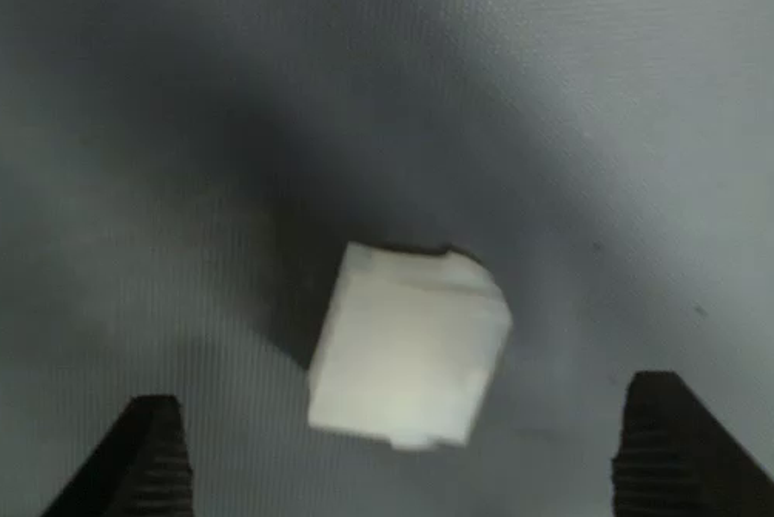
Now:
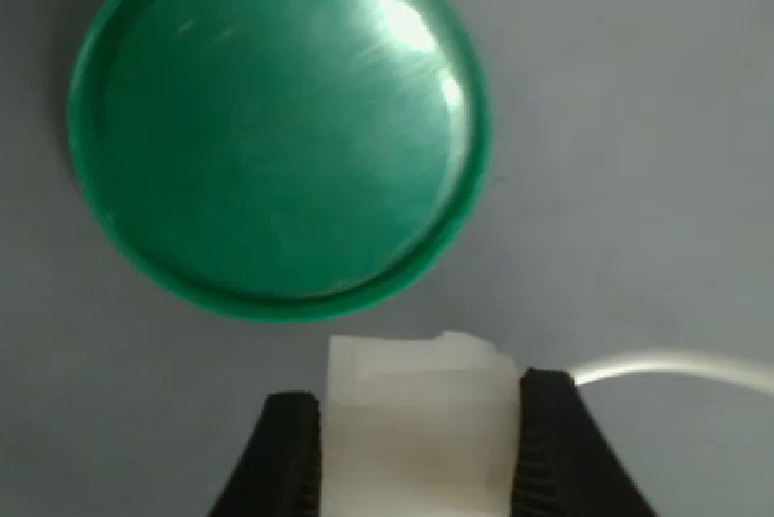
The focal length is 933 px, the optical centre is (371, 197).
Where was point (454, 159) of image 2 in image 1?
out of view
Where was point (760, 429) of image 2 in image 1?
out of view
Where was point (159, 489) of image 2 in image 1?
out of view
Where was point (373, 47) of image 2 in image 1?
out of view
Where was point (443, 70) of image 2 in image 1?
out of view
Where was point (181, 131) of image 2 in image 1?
out of view
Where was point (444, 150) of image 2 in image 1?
out of view
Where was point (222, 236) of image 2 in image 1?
out of view
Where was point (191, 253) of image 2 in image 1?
out of view
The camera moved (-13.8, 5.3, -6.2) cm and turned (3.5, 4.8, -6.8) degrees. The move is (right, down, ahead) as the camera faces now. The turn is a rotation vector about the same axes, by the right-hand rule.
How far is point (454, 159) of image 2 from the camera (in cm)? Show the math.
Match in image 1: out of view, so can't triangulate
Depth ≈ 19.6 cm
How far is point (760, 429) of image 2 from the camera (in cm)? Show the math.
Match in image 1: out of view, so can't triangulate
Depth ≈ 22.8 cm
